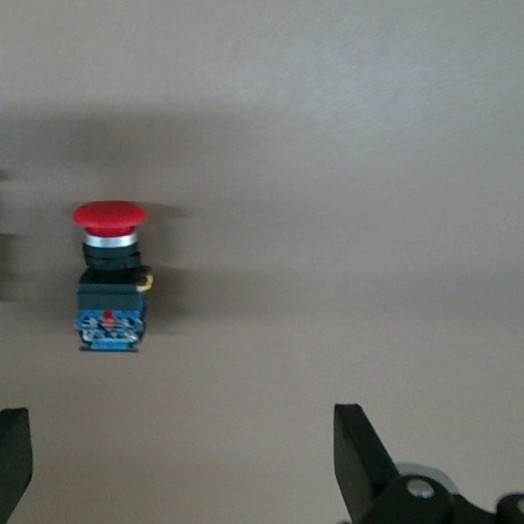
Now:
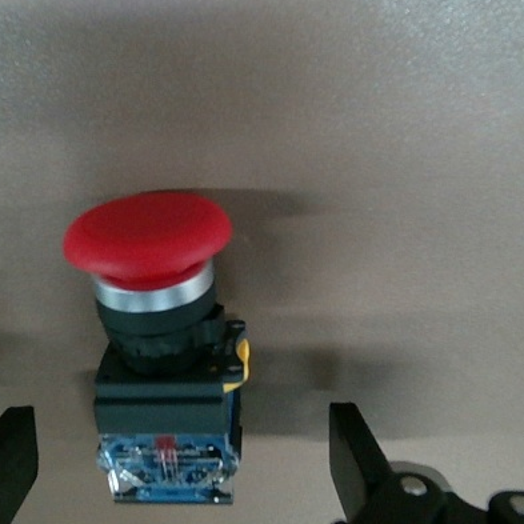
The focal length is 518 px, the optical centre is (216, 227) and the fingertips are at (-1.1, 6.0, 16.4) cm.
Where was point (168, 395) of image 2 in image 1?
[112, 290]
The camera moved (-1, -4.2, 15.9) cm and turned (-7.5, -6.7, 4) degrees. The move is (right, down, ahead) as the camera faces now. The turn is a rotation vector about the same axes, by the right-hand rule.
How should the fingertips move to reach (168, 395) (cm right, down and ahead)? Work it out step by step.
In image 1: (112, 290)
Lens distortion: small
Corrected for the turn = (112, 290) rotated by (7.5, 6.7, -4) degrees = (177, 226)
Disparity in y = 226 - 395 = -169 px
Pixels from centre = 226 - 227 = -1 px
Depth = (focal length * move down - pixels from centre * move ahead) / disparity = (518 * (-4.2) - (-1) * 15.9) / (-169) = (-2175.6 - (-15.9)) / (-169) = -2159.7 / (-169) = 12.8 cm
Right of the camera = (x - centre x) * depth / focal length = (168 - 216) * 12.8 / 518 = -1.2 cm
Down from the camera = (y - centre y) * depth / focal length = (395 - 227) * 12.8 / 518 = 4.2 cm
Offset = (right, down, depth) - fingertips = (-1.2, 4.2, 12.8) - (-1.1, 6.0, 16.4) = (-0.1, -1.8, -3.6) cm
Between the fingers? no
